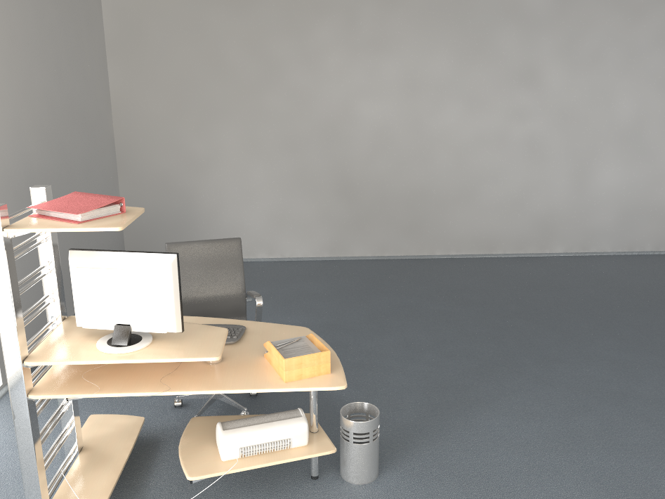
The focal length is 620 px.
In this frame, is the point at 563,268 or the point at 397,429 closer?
the point at 397,429

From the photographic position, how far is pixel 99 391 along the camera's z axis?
2744 mm

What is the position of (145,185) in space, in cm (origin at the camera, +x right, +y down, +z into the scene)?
(-211, -72, 705)

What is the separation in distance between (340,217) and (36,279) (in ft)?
15.2

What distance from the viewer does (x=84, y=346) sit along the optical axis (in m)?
2.83

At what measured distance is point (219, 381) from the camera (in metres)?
2.83

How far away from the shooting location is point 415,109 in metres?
6.97

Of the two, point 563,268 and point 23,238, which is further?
point 563,268

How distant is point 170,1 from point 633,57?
511cm

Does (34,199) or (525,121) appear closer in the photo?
(34,199)

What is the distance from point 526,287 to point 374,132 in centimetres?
237

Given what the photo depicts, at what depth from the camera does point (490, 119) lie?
7.04m

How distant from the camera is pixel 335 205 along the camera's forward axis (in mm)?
7216

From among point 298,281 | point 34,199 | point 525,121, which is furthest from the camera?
point 525,121

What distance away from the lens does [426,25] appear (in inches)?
266

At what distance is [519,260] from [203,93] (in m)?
4.08

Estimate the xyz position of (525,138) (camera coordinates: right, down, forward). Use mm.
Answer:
(2214, -1268, 7119)

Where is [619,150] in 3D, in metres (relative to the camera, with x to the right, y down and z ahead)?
(3.34, -1.15, 7.21)

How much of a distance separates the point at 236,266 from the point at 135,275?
134 centimetres

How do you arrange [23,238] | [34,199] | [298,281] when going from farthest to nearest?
[298,281] > [23,238] > [34,199]

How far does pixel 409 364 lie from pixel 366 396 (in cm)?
59

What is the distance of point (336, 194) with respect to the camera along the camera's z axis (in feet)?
23.6

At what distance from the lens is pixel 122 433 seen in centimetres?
350
